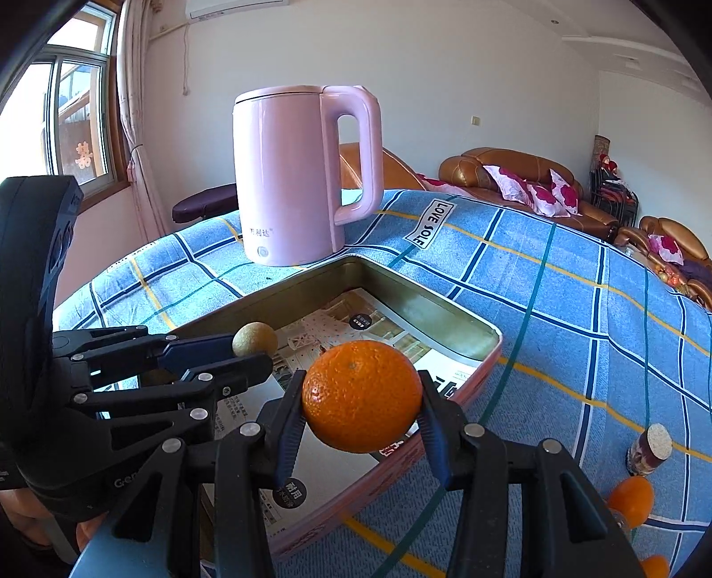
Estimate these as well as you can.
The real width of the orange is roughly 43 mm.
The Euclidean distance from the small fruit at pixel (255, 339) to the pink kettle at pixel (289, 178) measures 198 mm.
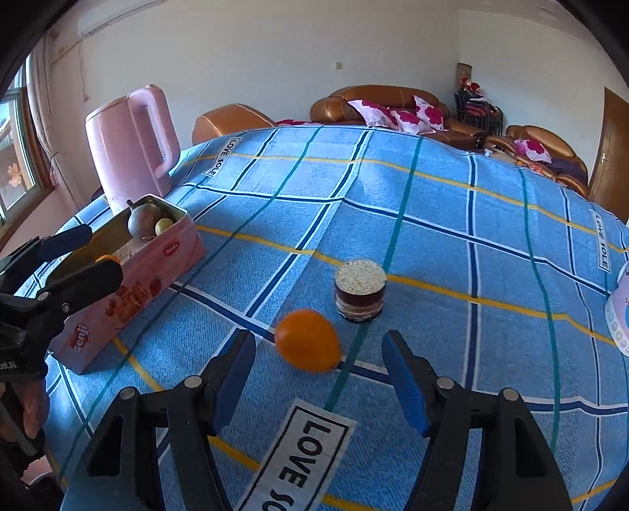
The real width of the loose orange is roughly 40 mm.
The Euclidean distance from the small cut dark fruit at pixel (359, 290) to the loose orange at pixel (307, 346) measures 46 mm.
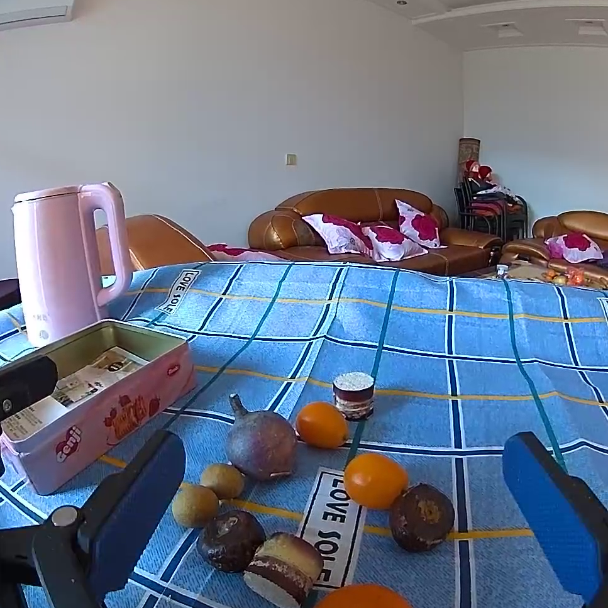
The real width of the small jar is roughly 33 mm.
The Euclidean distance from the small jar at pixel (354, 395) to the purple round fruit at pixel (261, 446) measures 100 mm.
